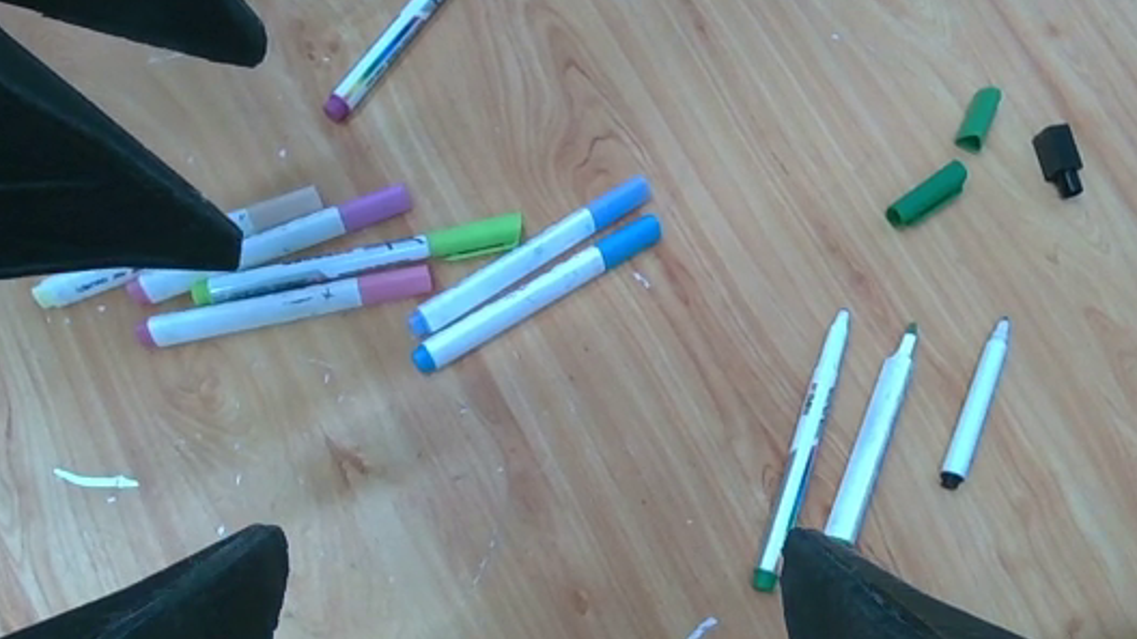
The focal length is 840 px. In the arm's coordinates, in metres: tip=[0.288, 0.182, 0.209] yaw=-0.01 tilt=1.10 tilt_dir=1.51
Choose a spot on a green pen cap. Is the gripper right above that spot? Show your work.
Green pen cap: pixel (494, 235)
Spot straight below the gripper: (498, 600)
Gap right in the image ≈ -0.006 m
Gap up in the image ≈ 0.154 m
Image right, in the arm's axes = (cos(yaw), sin(yaw)) = (cos(-0.01), sin(-0.01)) = (1.000, -0.010)
Image up, in the arm's axes = (-sin(yaw), cos(yaw)) = (0.010, 1.000)
Move = gap right × image right + gap up × image up = -0.006 × (1.000, -0.010) + 0.154 × (0.010, 1.000) = (-0.004, 0.154) m
New position = tip + move = (0.288, 0.182) + (-0.004, 0.154) = (0.284, 0.336) m
Length of the move = √((-0.004)² + 0.154²) = 0.154 m
Lined up (within 0.02 m)? 0.154 ≥ 0.02, so no
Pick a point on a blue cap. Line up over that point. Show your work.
Blue cap: pixel (623, 199)
Spot straight below the gripper: (498, 600)
Gap right in the image ≈ 0.050 m
Gap up in the image ≈ 0.174 m
Image right, in the arm's axes = (cos(yaw), sin(yaw)) = (cos(-0.01), sin(-0.01)) = (1.000, -0.010)
Image up, in the arm's axes = (-sin(yaw), cos(yaw)) = (0.010, 1.000)
Move = gap right × image right + gap up × image up = 0.050 × (1.000, -0.010) + 0.174 × (0.010, 1.000) = (0.052, 0.173) m
New position = tip + move = (0.288, 0.182) + (0.052, 0.173) = (0.340, 0.355) m
Length of the move = √(0.052² + 0.173²) = 0.181 m
Already lined up (within 0.02 m)? 0.181 ≥ 0.02, so no
